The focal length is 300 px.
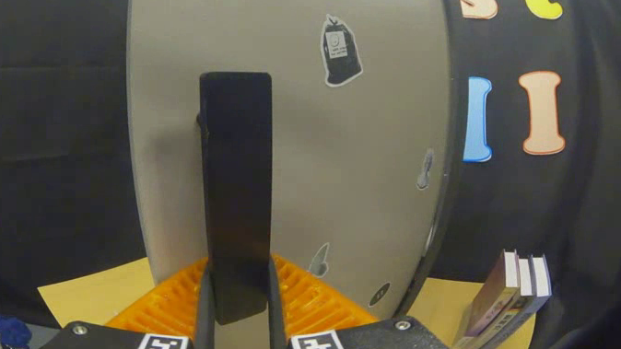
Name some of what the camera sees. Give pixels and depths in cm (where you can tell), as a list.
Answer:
- black upright bar [235,172]: 10.5 cm
- tall grey cabinet [293,62]
- wooden tabletop [90,296]

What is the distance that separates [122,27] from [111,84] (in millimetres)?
286

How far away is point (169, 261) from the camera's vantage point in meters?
0.118

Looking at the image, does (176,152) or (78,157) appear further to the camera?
(78,157)

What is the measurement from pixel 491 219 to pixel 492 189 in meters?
0.118

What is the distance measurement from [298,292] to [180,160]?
0.250 ft

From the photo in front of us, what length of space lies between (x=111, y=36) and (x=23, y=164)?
2.225 feet

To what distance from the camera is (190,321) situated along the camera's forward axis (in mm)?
88

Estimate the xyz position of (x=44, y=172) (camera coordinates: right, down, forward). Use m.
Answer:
(-0.942, 0.039, 0.783)

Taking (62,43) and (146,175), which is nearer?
(146,175)

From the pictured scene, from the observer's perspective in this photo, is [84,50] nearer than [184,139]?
No

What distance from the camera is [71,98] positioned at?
0.812 meters

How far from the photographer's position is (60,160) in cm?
82.9

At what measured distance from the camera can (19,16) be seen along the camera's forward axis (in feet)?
1.747

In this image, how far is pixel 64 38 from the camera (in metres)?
0.717

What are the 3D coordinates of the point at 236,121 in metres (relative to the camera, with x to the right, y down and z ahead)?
(-0.025, -0.021, 0.099)

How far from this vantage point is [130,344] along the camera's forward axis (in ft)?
0.200

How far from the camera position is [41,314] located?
76.0 cm
